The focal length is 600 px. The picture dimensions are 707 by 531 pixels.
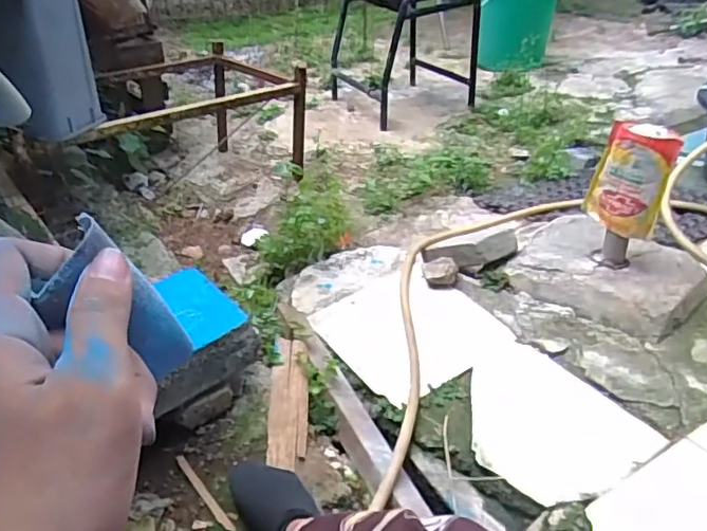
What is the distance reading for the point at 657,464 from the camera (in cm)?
85.9

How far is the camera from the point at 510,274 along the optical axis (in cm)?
119.4

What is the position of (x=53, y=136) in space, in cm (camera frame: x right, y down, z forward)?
(-58.5, -25.0, 114.0)

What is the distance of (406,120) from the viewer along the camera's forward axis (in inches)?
81.79

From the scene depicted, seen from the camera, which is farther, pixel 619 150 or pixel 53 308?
pixel 619 150

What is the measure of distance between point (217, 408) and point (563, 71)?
6.840 ft

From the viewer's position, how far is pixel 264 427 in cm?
91.8

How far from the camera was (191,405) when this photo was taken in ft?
2.923

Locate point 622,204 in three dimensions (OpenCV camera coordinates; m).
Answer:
(0.465, -0.105, 1.084)

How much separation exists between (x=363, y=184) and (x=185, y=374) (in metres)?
0.950

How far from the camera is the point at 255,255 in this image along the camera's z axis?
1.400 m

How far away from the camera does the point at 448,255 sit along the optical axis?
49.37 inches

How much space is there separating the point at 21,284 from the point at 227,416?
2.538ft

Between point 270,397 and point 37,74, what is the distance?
726 mm

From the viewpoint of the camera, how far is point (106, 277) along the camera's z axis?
211 mm

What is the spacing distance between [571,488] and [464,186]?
0.981m

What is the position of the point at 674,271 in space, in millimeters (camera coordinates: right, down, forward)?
(585, 11, 1151)

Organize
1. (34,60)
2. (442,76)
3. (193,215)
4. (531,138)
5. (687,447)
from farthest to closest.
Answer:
(442,76) > (531,138) > (193,215) > (34,60) > (687,447)

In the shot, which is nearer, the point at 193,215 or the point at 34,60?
the point at 34,60

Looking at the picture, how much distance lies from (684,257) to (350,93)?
1.394 metres

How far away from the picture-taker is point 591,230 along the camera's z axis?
1.259 m

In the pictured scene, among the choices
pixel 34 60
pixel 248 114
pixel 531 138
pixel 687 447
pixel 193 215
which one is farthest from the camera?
pixel 248 114

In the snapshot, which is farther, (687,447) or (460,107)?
(460,107)
